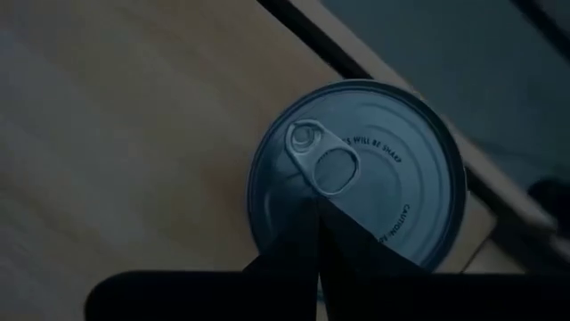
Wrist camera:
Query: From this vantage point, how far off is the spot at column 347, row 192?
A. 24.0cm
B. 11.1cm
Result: B. 11.1cm
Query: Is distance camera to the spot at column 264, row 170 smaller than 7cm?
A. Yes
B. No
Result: B. No
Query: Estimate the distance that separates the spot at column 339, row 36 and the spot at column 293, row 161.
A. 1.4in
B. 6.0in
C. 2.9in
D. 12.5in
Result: C. 2.9in
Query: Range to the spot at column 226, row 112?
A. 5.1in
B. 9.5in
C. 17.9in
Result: A. 5.1in
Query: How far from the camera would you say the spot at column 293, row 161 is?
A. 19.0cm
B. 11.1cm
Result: B. 11.1cm
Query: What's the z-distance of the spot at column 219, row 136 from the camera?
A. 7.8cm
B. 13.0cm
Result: B. 13.0cm
